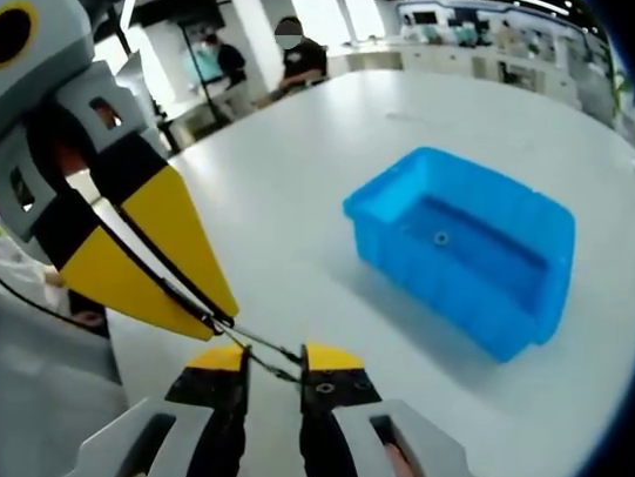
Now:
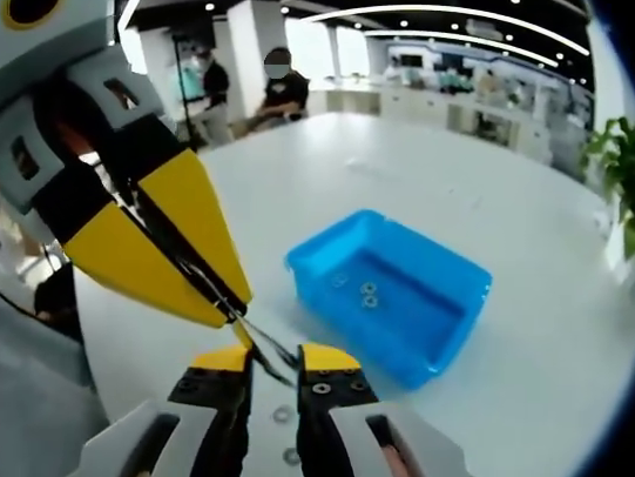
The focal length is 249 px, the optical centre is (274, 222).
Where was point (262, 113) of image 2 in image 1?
[284, 84]
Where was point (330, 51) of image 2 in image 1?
[342, 17]
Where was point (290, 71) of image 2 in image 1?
[303, 39]
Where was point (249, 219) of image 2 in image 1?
[288, 178]
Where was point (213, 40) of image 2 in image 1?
[221, 21]
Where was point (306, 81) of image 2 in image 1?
[323, 48]
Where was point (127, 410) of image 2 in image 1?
hidden
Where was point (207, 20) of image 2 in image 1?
[211, 3]
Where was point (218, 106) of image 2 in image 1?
[239, 84]
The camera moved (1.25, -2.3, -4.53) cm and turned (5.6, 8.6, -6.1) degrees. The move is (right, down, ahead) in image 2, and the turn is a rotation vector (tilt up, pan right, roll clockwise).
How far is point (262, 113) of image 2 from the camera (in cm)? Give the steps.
Match in image 1: (284, 84)
Lens distortion: too large to triangulate
Depth ≈ 206.5 cm
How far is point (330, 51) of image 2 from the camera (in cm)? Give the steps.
Match in image 1: (342, 17)
Lens distortion: too large to triangulate
Depth ≈ 418.4 cm
